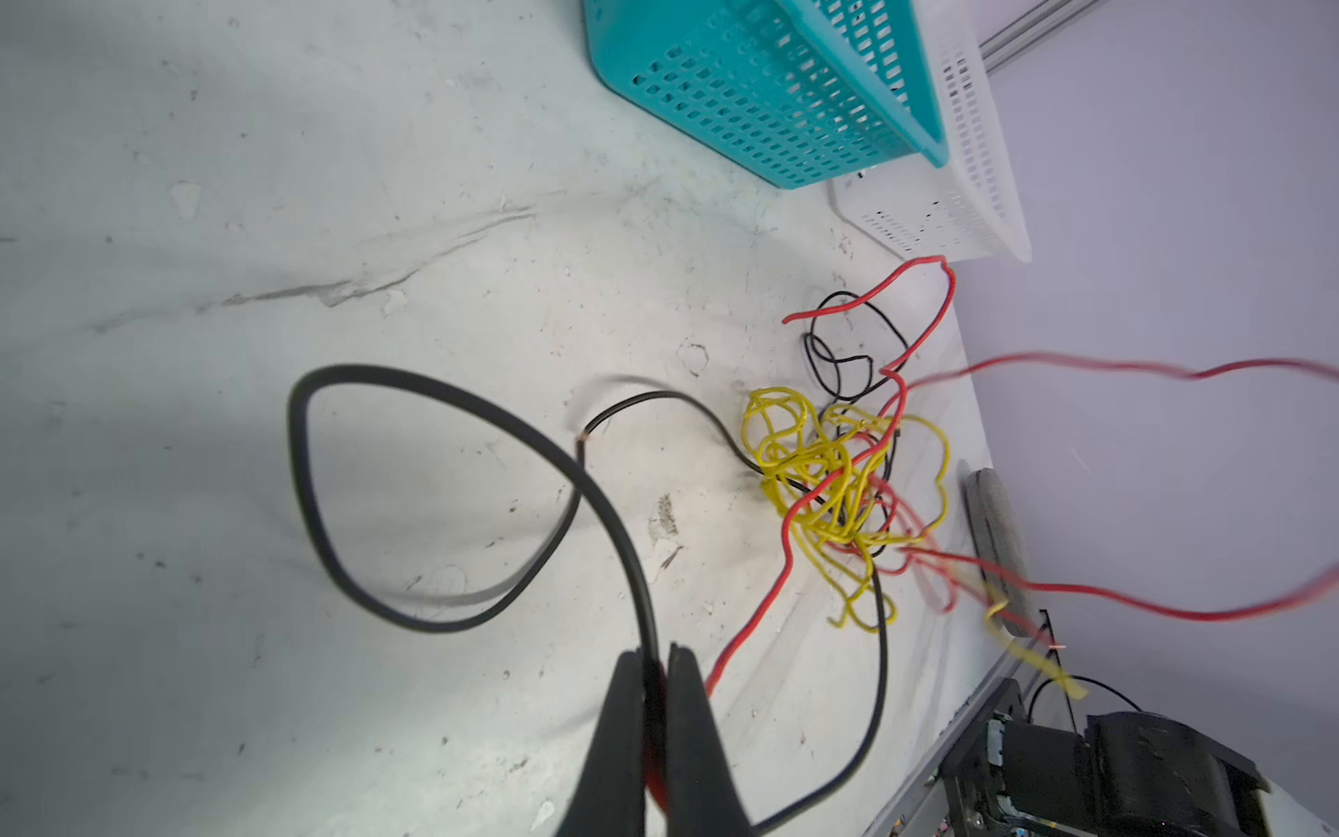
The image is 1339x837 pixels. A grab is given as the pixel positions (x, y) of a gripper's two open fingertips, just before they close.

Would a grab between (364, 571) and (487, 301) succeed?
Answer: No

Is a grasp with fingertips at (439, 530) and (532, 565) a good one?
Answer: No

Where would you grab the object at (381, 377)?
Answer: [[423, 326], [504, 514]]

